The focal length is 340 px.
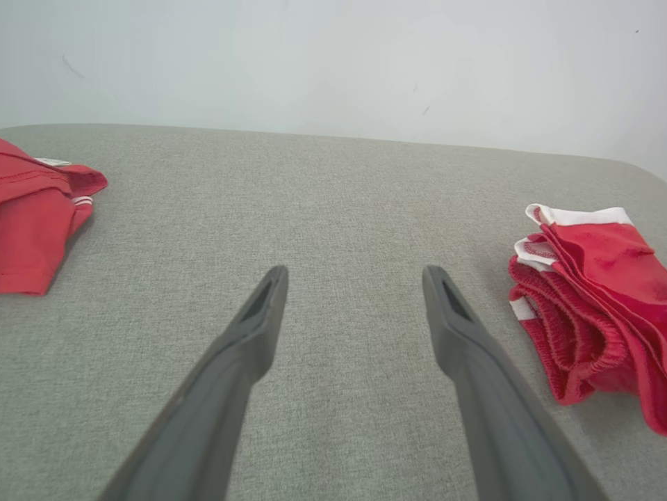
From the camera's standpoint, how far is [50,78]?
49.8cm

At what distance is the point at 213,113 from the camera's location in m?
0.56

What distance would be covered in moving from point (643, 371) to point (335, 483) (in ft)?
0.55

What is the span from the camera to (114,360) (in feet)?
0.64

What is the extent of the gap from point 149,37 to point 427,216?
0.47m

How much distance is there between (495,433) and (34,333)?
244 millimetres

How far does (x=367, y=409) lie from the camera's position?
0.20 meters

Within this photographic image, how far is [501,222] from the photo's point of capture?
0.33 meters

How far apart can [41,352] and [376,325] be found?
0.637 feet

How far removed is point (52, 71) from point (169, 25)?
0.19m

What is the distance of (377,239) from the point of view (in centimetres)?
28.4

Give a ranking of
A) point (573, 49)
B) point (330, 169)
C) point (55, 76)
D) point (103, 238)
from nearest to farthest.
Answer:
point (103, 238), point (330, 169), point (55, 76), point (573, 49)

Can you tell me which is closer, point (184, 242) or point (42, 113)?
point (184, 242)

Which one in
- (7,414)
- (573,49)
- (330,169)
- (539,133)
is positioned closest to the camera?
(7,414)

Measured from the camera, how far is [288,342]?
0.698ft

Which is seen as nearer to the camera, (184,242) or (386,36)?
(184,242)

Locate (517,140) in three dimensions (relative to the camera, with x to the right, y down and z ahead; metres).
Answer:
(0.381, -0.228, 0.677)

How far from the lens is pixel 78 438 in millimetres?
169

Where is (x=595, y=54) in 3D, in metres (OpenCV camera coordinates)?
(0.483, -0.361, 0.578)

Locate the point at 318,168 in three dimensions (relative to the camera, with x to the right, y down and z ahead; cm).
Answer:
(-1.6, -8.7, 36.0)

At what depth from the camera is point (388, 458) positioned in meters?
0.18

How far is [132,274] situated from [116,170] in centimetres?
14.2

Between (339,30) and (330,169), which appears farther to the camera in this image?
(339,30)
